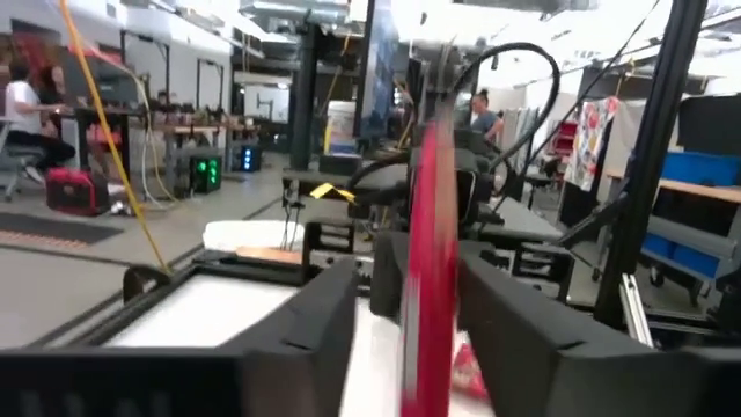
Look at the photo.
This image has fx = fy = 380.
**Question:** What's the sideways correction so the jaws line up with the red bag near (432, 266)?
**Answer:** Right 0.5 centimetres.

